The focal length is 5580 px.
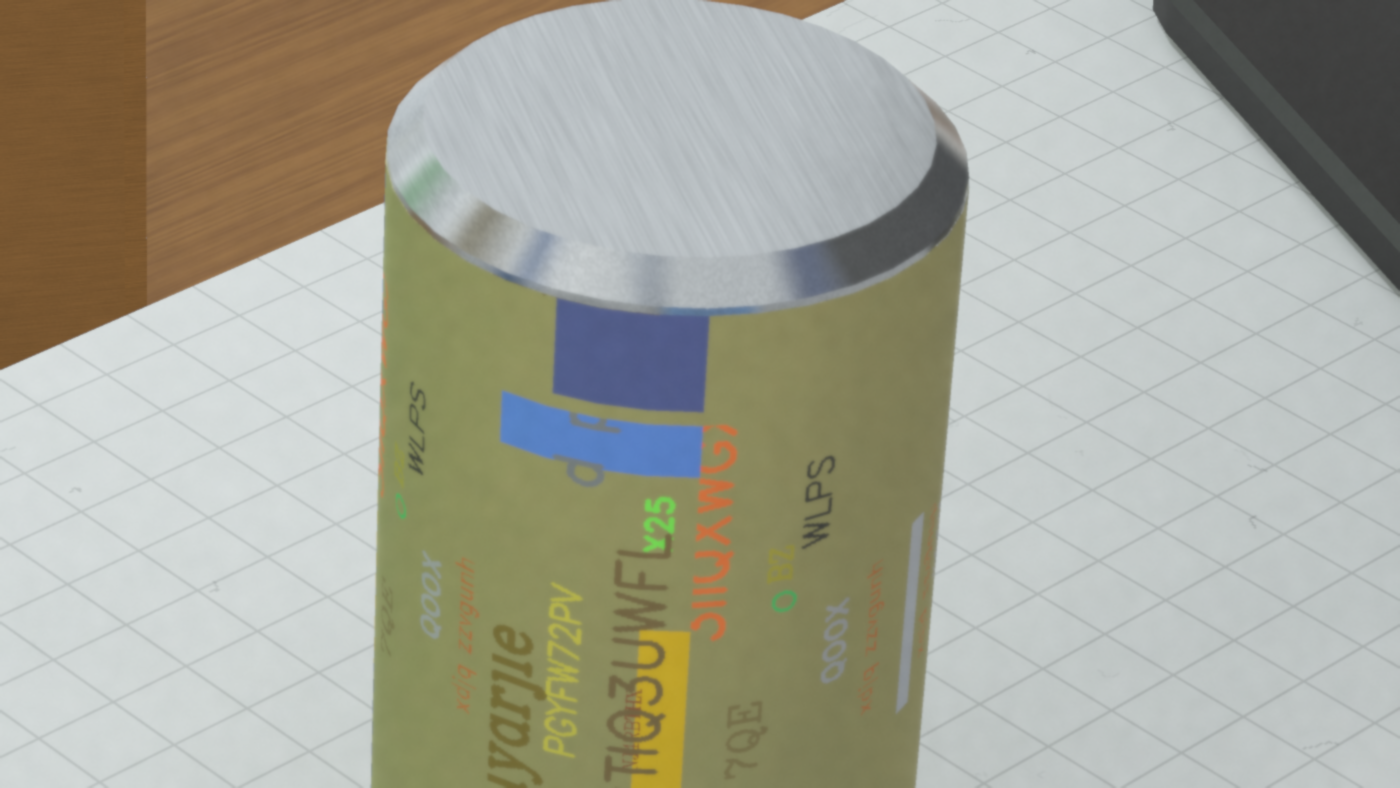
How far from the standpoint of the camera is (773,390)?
0.612 meters

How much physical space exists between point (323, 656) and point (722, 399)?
5.97 inches

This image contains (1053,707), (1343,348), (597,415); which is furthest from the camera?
(1343,348)

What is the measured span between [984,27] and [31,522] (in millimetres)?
207

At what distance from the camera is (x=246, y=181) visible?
2081 mm

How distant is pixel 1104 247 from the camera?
2.783ft

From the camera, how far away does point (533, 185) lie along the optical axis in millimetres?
616

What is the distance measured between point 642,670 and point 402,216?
5.8 centimetres

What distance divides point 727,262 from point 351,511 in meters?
0.183

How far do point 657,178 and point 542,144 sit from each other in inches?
0.57

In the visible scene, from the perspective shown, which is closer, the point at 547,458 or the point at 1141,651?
the point at 547,458

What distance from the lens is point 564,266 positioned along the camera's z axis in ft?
1.989

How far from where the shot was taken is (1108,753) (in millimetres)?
739

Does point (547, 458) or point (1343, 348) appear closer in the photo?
point (547, 458)

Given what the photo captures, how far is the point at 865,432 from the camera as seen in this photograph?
0.623 metres

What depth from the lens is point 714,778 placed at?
63.9cm

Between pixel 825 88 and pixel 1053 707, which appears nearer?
pixel 825 88

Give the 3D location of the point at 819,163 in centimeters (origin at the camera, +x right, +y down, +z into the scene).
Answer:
(1.3, -2.6, 62.3)

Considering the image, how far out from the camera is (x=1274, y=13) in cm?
89.2

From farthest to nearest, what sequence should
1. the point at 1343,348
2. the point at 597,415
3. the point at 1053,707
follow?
the point at 1343,348 > the point at 1053,707 > the point at 597,415

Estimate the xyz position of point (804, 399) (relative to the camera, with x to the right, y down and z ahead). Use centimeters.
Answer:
(1.2, 0.1, 61.4)

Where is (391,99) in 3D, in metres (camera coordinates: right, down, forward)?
(-0.118, -0.113, 2.138)

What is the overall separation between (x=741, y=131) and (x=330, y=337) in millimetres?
197
